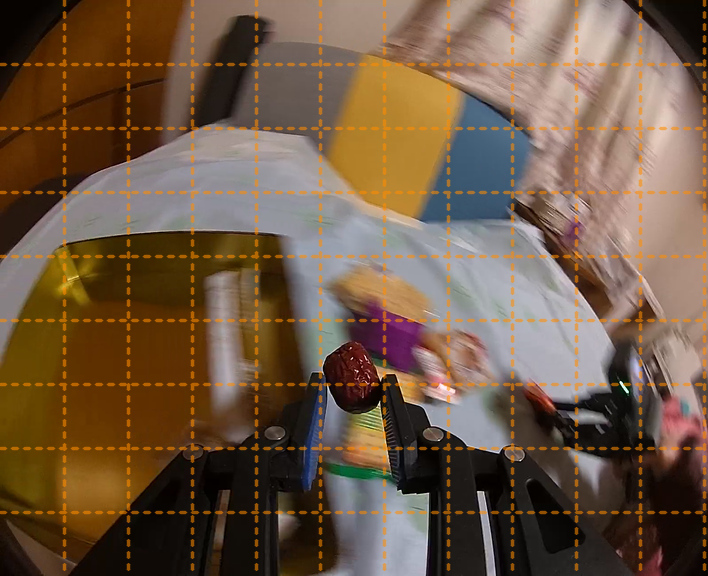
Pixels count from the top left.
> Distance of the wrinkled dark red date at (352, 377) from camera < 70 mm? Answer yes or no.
no
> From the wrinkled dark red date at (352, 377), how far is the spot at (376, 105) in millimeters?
949 mm
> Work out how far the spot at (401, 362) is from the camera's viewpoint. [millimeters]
247 mm
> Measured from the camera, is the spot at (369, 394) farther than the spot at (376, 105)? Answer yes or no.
no
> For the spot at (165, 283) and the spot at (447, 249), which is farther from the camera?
the spot at (447, 249)
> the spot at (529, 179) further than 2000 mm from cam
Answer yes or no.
no
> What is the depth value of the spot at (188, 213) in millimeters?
321 mm
